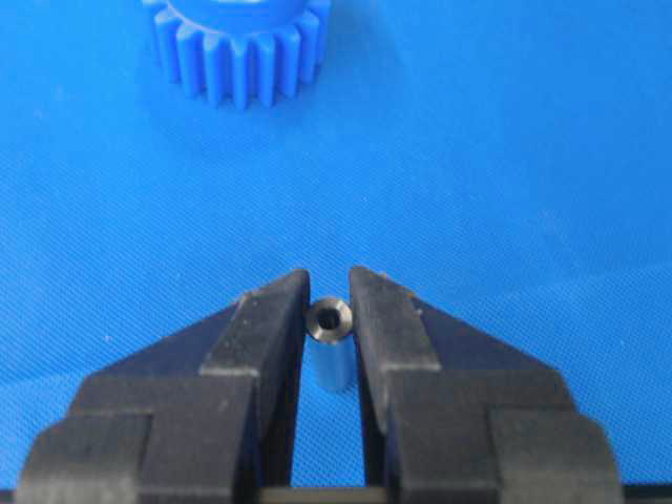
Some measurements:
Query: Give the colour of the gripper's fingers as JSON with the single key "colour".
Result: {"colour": "black"}
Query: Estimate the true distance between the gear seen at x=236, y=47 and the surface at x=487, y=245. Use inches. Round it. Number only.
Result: 4
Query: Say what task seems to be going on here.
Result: The gripper seems to be picking up or placing a small cylindrical peg, perhaps as part of assembling gears.
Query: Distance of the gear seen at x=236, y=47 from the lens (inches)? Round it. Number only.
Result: 9
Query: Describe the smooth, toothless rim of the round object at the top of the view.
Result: The rim of that round object isn't smooth; it has teeth all along it.
